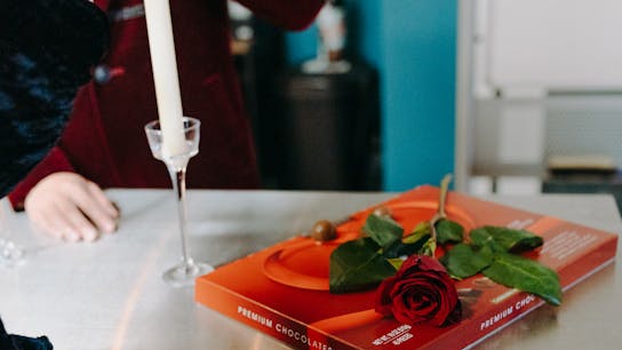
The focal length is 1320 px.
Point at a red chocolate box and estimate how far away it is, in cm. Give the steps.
Location: (353, 319)
Endpoints: (199, 302), (614, 254)
Span in the image = sqrt((614 - 199)^2 + (302 - 254)^2) = 418 px
Physical span ≈ 39.7 cm
Depth = focal length * physical span / span in the image = 1320 * 39.7 / 418 = 125.4 cm
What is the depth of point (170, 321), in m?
1.305
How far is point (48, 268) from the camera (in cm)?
145.1
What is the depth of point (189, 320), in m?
1.304
